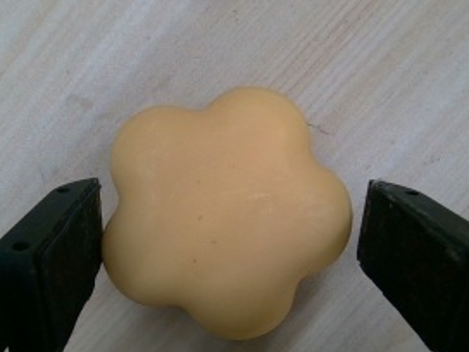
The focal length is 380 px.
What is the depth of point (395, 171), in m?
0.12
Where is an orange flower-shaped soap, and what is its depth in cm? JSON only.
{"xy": [230, 223], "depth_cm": 7.9}
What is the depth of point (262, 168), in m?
0.08
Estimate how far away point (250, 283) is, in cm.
7.8
